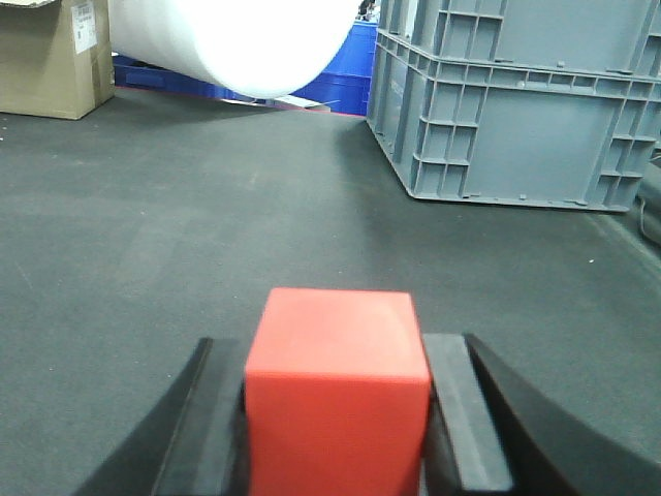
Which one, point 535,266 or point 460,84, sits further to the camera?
point 460,84

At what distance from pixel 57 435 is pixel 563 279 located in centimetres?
59.2

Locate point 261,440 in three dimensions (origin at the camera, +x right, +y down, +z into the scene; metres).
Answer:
(-0.012, 0.037, 0.091)

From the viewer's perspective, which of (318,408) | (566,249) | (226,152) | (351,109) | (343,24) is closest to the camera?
(318,408)

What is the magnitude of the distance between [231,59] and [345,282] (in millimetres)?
742

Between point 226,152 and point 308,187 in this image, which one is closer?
point 308,187

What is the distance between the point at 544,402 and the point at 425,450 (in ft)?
0.07

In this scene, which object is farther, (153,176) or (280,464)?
(153,176)

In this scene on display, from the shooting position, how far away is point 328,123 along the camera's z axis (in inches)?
50.05

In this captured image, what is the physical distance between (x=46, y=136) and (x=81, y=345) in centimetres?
64.9

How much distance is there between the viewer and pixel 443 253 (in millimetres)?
711

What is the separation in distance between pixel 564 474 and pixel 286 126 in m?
1.19

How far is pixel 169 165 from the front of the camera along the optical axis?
90.2 centimetres

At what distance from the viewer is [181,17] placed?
1.07m

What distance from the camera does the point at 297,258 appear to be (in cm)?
65.8

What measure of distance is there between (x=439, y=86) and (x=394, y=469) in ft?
2.52

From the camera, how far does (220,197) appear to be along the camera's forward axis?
802 mm

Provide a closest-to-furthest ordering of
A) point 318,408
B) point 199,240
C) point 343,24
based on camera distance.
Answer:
point 318,408 → point 199,240 → point 343,24

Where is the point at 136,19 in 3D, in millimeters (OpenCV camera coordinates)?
(-442, -483, 1176)

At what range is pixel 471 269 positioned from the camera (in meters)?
0.68

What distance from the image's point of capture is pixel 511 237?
2.559ft

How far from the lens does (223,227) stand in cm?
71.0

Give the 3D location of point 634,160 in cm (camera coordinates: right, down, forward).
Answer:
(50.4, -11.7, 86.1)
